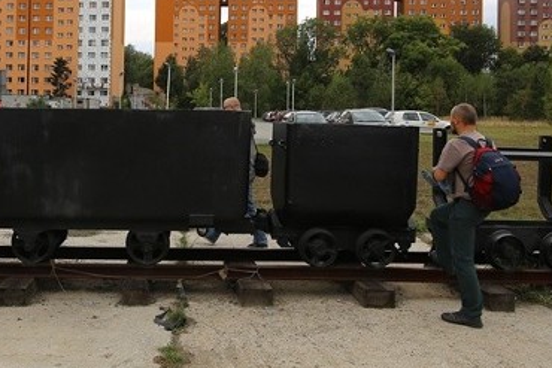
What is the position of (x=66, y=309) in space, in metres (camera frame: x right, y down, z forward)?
(-1.76, 1.04, 5.47)

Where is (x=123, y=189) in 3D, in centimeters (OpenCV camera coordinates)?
(-136, 5, 576)

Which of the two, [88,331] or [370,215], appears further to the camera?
[370,215]

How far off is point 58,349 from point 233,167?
2.17 meters

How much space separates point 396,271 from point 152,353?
271 centimetres

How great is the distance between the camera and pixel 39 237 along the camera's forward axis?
6.01 meters

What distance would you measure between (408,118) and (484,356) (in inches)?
1711

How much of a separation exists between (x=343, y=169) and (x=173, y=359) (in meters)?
2.41

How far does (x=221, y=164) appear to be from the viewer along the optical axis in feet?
19.3

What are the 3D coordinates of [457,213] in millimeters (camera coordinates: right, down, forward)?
(1418, 214, 5621)

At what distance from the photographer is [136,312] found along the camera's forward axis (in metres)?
5.53

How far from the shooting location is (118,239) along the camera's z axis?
8.47m

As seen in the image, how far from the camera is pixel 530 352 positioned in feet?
17.0

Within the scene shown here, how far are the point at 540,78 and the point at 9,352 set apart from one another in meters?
87.5

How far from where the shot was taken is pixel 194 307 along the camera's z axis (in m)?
5.71

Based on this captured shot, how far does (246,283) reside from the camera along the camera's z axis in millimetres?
5983

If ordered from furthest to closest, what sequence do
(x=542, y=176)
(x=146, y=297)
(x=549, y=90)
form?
(x=549, y=90) → (x=542, y=176) → (x=146, y=297)

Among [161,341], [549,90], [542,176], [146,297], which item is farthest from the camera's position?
[549,90]

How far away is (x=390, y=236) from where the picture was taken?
20.9ft

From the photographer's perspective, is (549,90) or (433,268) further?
(549,90)

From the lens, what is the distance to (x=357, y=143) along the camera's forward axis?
241 inches

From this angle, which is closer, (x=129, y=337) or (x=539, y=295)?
(x=129, y=337)

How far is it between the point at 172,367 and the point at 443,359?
6.15 feet
